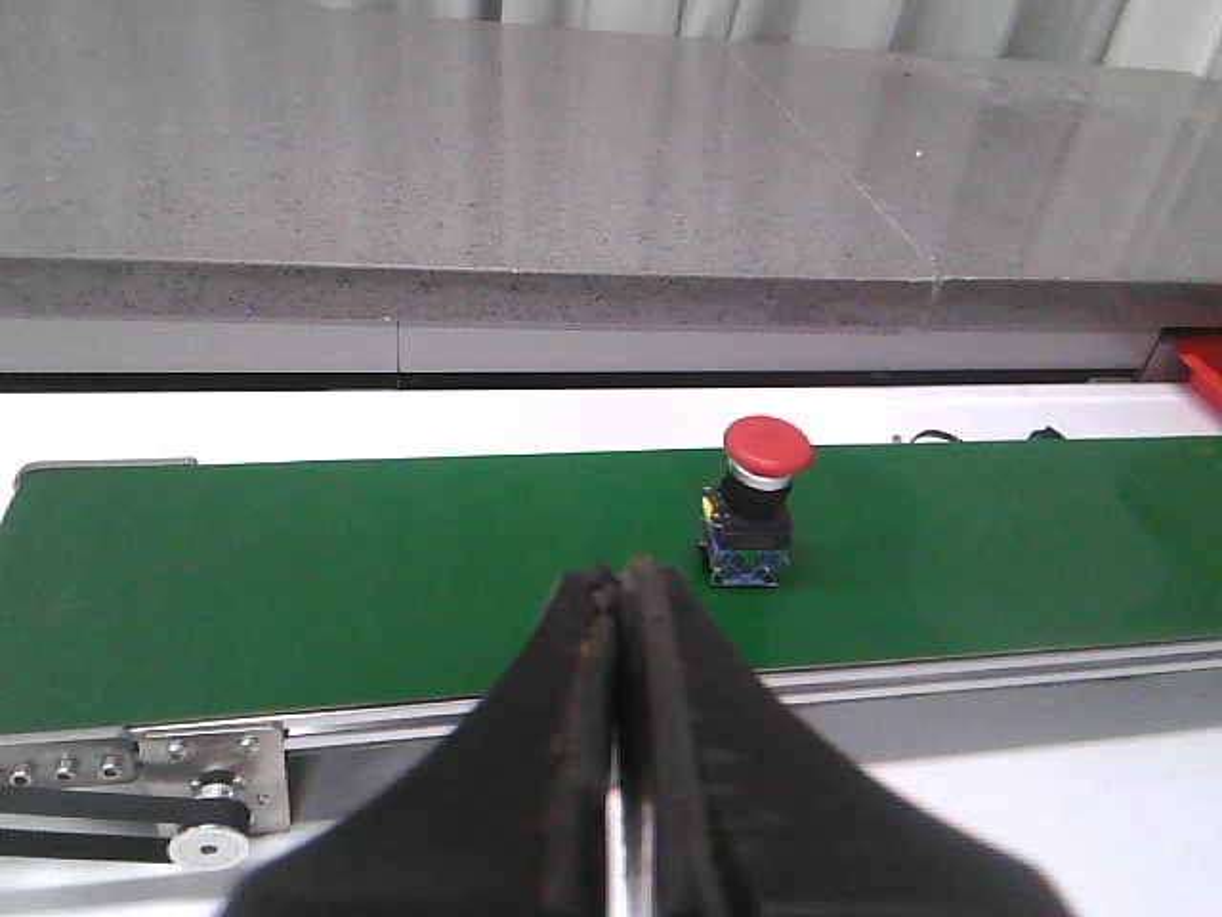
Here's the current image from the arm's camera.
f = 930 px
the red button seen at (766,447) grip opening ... 3.7 cm.
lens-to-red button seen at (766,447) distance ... 39.2 cm.
